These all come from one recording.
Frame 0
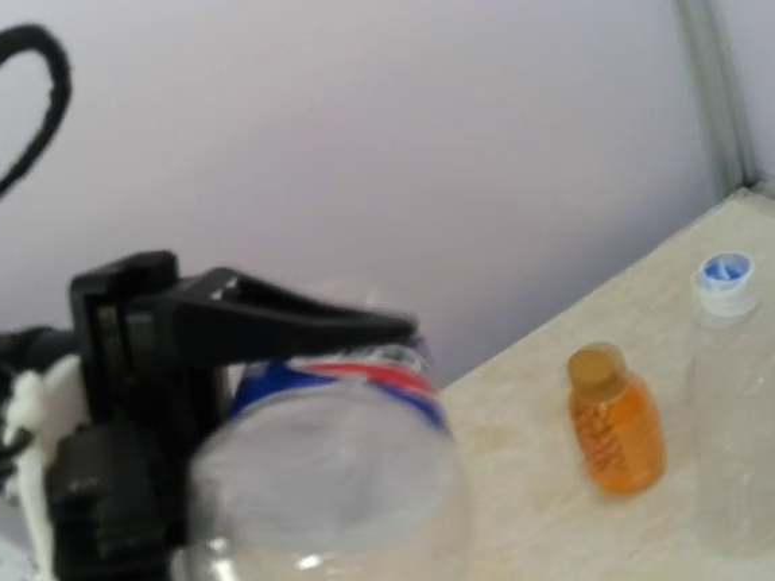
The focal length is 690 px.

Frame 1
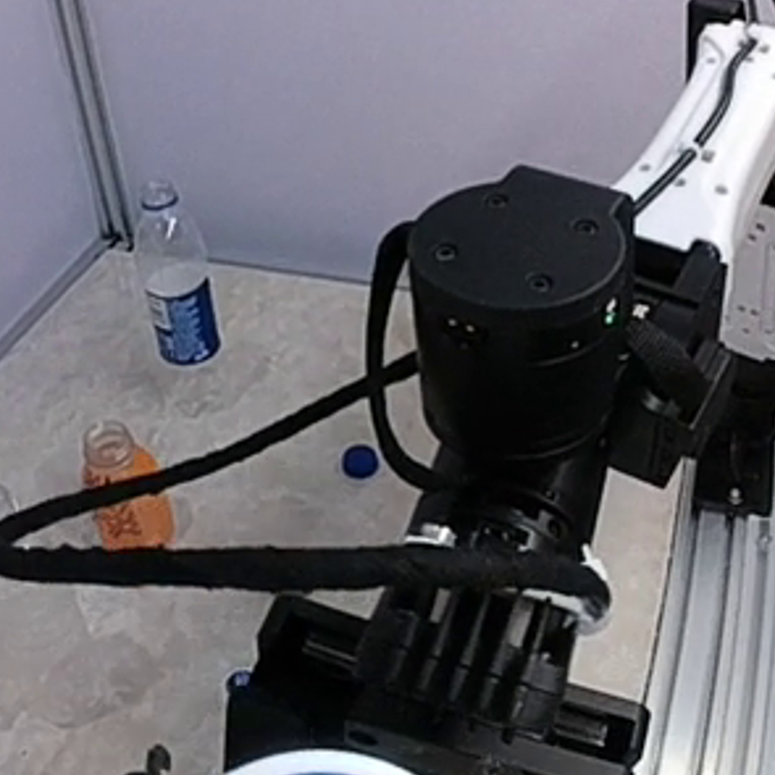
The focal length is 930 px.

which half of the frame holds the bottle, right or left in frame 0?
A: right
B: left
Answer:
A
